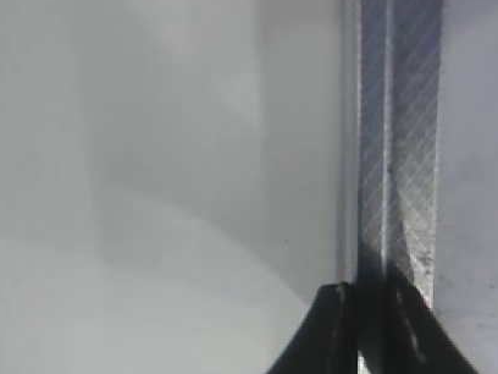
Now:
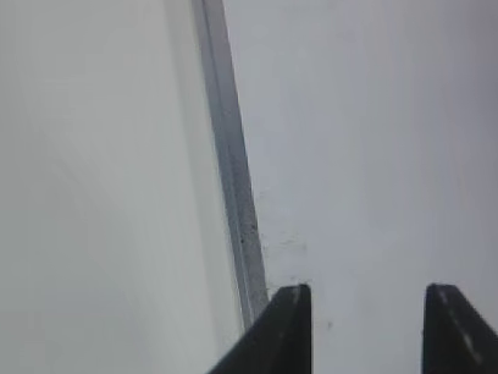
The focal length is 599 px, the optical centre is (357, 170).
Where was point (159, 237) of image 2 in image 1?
[179, 195]
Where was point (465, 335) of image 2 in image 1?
on the gripper
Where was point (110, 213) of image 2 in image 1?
[49, 116]
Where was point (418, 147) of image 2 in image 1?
out of view
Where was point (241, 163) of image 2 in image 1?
[419, 31]
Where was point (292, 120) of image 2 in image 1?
out of view
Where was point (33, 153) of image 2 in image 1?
out of view
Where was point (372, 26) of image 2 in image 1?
out of view
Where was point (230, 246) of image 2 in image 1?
[350, 234]
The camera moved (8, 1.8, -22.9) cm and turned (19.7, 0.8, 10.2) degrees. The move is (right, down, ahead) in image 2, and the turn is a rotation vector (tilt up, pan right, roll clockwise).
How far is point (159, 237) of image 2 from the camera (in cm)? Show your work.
Match in image 1: (179, 195)
Lens distortion: small
With the camera's turn undone = (179, 195) rotated by (-19.7, -0.8, -10.2) degrees = (181, 449)
Parallax in y = 449 - 237 = 212 px
Pixels from centre = 449 - 170 = 279 px
Depth = (focal length * move down - pixels from centre * move ahead) / parallax = (599 * 1.8 - 279 * (-22.9)) / 212 = (1078.2 - (-6389.1)) / 212 = 7467.3 / 212 = 35.2 cm
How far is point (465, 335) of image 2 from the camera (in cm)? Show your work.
Match in image 1: it moves with the camera, so can't triangulate
Depth by eye: about 9.5 cm
